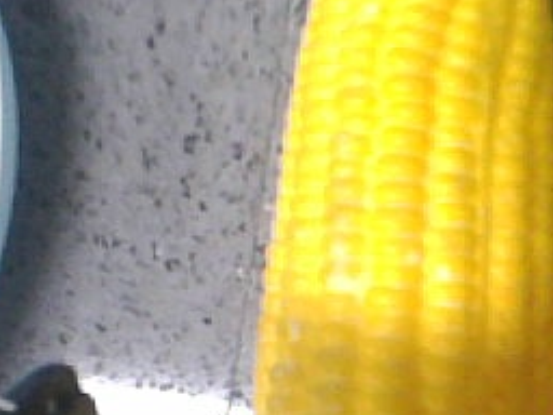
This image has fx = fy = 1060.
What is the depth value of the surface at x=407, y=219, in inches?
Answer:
5.9 in
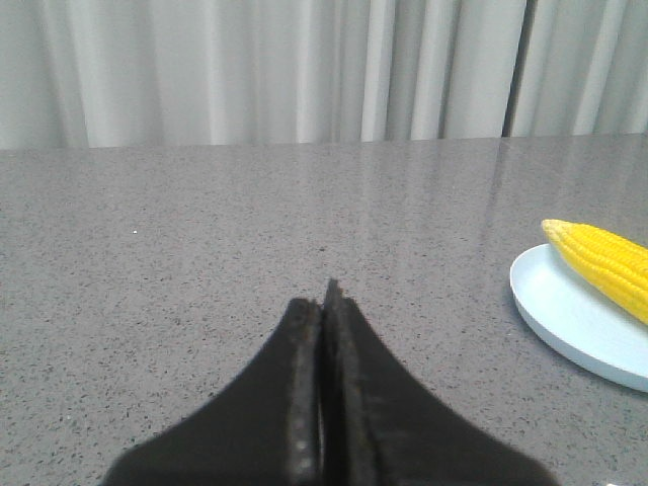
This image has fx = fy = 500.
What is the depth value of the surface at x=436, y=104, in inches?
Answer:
32.1 in
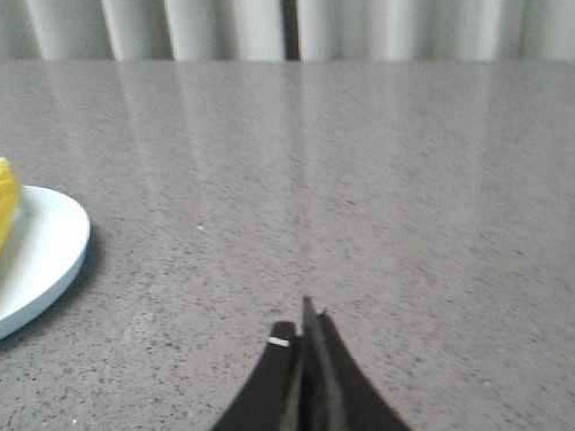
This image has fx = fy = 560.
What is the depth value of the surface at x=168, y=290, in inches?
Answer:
14.1 in
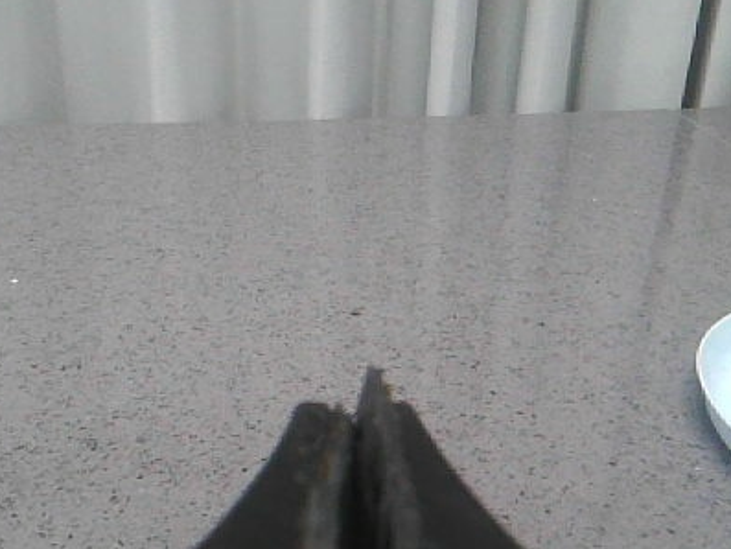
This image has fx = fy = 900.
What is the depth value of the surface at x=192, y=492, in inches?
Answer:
13.8 in
